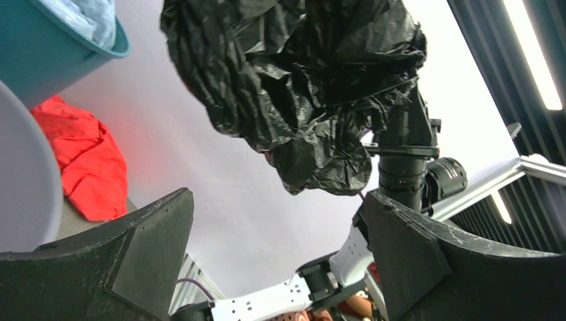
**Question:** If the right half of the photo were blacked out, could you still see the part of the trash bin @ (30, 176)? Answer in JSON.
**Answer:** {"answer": "yes"}

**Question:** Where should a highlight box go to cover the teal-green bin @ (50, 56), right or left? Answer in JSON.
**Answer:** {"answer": "left"}

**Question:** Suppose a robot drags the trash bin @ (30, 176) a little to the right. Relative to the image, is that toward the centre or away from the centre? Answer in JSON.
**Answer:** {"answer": "toward the centre"}

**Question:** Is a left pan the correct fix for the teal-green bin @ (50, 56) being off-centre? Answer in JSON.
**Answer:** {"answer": "yes"}

